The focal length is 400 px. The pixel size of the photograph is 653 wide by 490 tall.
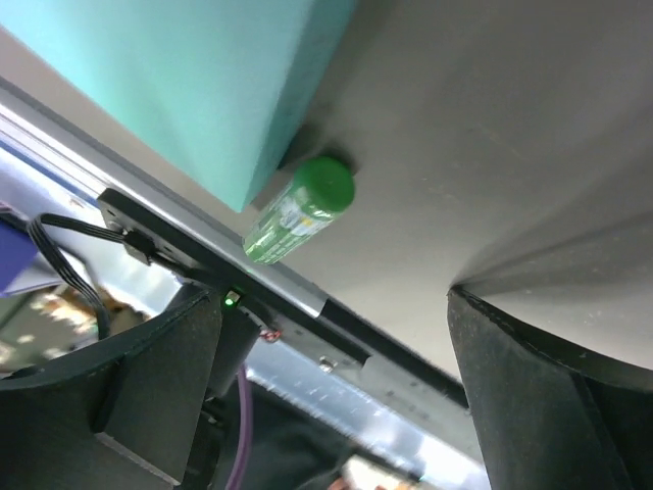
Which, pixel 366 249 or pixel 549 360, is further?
pixel 366 249

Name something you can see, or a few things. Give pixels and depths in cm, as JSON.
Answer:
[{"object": "stick", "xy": [300, 210], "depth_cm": 11.4}]

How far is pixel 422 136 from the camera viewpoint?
0.306ft

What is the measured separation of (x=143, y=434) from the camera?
9.0 centimetres

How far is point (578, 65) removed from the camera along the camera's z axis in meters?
0.065

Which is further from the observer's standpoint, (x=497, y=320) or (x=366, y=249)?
(x=366, y=249)

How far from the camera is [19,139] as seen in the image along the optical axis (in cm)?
24.1

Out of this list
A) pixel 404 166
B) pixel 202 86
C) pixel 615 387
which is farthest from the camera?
pixel 404 166

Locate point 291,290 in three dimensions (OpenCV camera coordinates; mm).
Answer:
(-25, 28, 247)

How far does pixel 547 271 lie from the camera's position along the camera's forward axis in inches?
4.42

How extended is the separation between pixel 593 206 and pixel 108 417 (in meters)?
0.110

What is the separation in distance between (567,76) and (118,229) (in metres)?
0.272

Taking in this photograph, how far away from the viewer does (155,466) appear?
9.6 centimetres

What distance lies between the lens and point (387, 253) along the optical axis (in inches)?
5.79

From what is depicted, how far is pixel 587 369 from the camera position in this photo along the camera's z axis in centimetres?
7.4

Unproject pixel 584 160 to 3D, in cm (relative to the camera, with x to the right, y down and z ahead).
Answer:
(5.0, -1.7, 7.9)

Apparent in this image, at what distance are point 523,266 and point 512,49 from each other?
67 millimetres

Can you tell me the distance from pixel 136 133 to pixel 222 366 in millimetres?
169
